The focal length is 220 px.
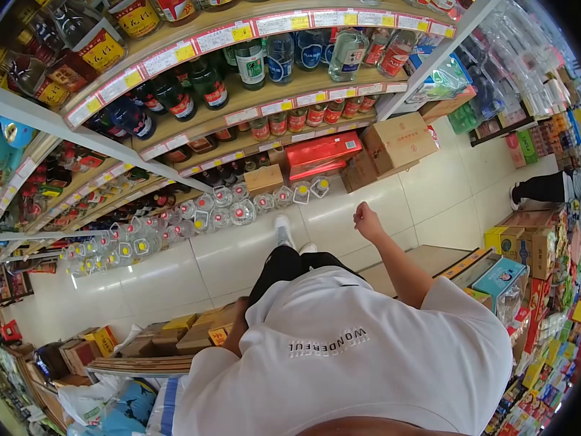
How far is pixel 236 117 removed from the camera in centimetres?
54.3

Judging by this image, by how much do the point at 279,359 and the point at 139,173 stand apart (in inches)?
35.35

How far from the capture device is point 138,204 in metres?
1.15

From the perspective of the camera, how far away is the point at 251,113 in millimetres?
548

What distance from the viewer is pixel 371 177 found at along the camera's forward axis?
1052mm

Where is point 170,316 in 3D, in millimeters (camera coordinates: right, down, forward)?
(-945, 788, 1475)

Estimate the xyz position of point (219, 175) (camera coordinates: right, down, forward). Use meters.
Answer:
(-0.403, -0.242, 1.223)

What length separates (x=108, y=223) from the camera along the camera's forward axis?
3.752 feet

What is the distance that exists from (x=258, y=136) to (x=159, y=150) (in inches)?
14.00

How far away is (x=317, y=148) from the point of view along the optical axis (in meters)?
0.98

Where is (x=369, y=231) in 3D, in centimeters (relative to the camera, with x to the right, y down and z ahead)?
(21.9, 3.6, 58.9)

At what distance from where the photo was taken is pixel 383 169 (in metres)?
0.94

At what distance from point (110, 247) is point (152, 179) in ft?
3.35

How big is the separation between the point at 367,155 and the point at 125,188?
1.15 m

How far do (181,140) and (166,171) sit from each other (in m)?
0.28

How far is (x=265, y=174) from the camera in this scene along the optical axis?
1.14 m

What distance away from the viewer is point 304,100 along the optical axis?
561 millimetres
